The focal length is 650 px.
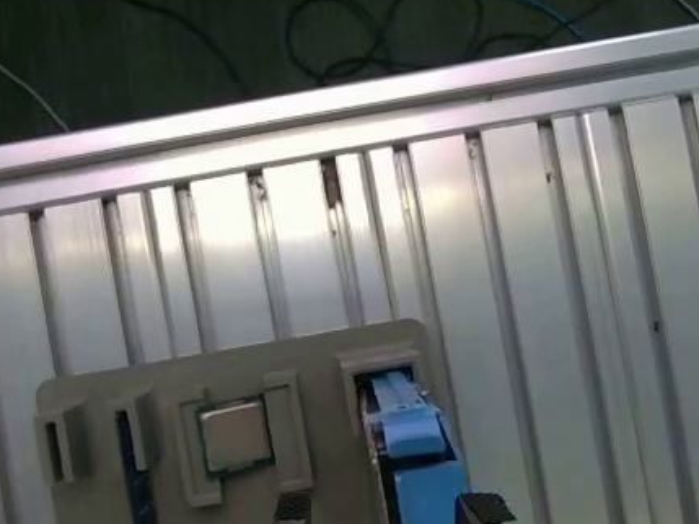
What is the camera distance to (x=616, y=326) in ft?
1.154

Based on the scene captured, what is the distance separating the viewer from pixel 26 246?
13.62 inches

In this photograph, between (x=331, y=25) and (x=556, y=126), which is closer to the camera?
(x=556, y=126)

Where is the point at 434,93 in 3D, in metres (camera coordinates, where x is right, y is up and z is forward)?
(0.046, 0.091, 0.353)

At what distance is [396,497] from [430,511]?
0.42 inches

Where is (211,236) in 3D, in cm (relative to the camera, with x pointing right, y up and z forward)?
(-7.4, 1.3, 34.8)

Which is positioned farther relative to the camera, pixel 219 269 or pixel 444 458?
pixel 219 269

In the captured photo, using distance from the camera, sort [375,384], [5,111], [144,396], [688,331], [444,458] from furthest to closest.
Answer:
[5,111], [688,331], [144,396], [375,384], [444,458]

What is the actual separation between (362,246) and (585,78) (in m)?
0.155

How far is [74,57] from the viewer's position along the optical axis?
119.4 centimetres

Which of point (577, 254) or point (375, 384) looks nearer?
point (375, 384)

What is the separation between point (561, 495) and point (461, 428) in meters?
0.065

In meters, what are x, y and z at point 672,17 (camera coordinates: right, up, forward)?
(0.610, 0.464, 1.224)

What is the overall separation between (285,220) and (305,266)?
0.088 ft

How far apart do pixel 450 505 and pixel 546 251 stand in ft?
0.650

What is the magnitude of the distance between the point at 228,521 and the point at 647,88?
12.72 inches

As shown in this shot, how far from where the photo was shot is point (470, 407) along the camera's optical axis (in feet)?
1.138

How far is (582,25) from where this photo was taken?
121.6cm

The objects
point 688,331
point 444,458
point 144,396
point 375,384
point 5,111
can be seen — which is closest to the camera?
point 444,458

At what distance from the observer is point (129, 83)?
119.4 centimetres

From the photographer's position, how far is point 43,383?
0.336m

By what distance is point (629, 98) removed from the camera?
13.95 inches

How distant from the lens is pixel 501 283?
353mm
